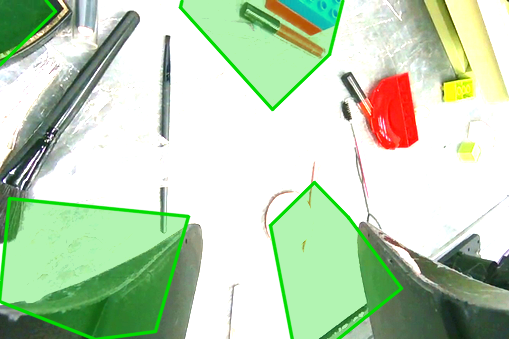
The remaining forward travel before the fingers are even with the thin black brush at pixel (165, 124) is 13.6 cm.
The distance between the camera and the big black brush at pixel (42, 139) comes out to 22.2 cm.
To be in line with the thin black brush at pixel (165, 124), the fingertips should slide 9.4 cm left.
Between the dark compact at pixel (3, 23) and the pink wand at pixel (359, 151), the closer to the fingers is the dark compact.
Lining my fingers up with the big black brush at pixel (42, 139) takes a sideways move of 15.8 cm left.
